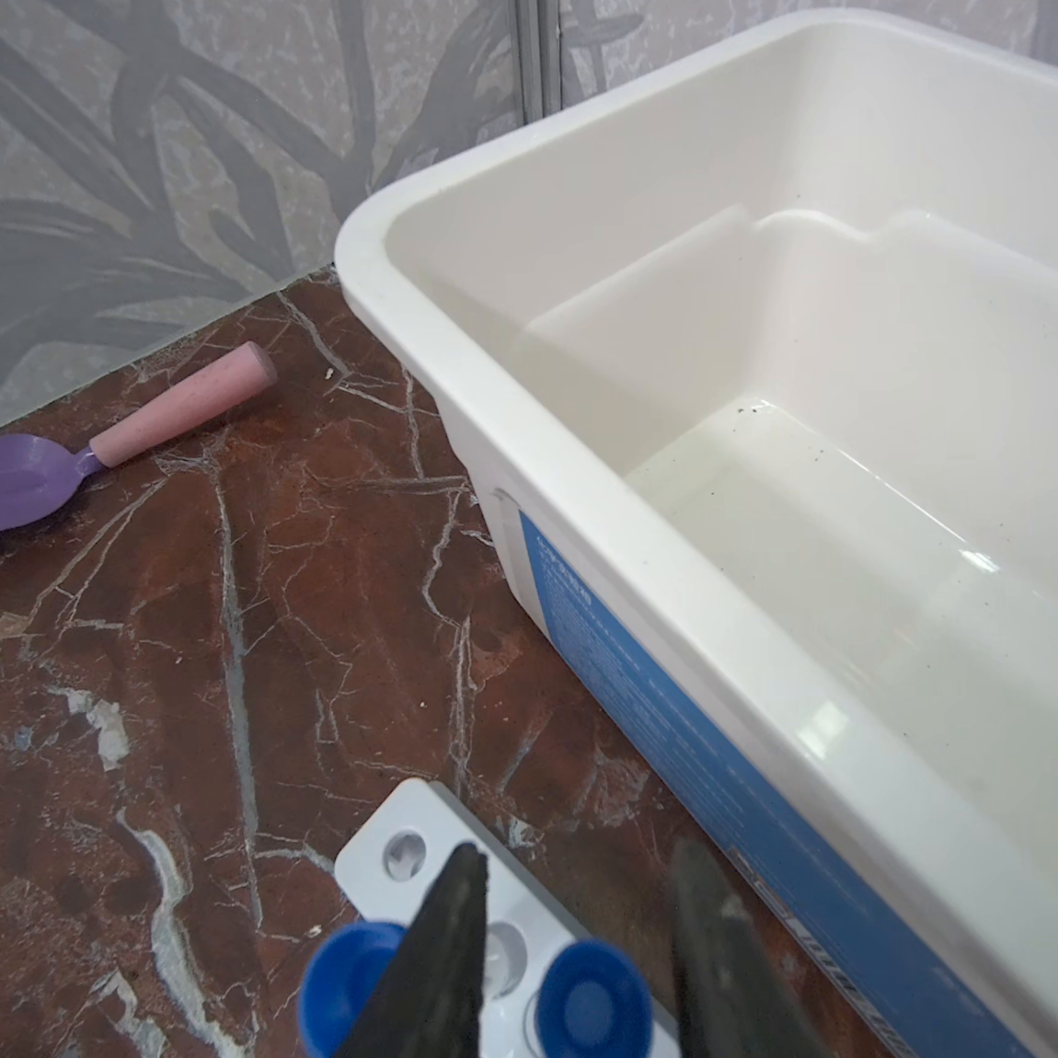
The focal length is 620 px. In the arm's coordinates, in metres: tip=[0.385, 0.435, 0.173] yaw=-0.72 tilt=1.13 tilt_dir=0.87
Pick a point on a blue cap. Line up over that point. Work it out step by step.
Blue cap: at (595, 998)
Spot straight below the gripper: (582, 965)
Error right in the picture ≈ 0.005 m
Error up in the picture ≈ -0.015 m
Picture right, in the arm's axes = (cos(yaw), sin(yaw)) = (cos(-0.72), sin(-0.72)) = (0.752, -0.659)
Picture up, in the arm's axes = (-sin(yaw), cos(yaw)) = (0.659, 0.752)
Move = error right × picture right + error up × picture up = 0.005 × (0.752, -0.659) + (-0.015) × (0.659, 0.752) = (-0.006, -0.015) m
Goal = tip + move = (0.385, 0.435) + (-0.006, -0.015) = (0.379, 0.420) m
Distance to move = √((-0.006)² + (-0.015)²) = 0.016 m
Already lined up (within 0.02 m)? 0.016 < 0.02, so yes
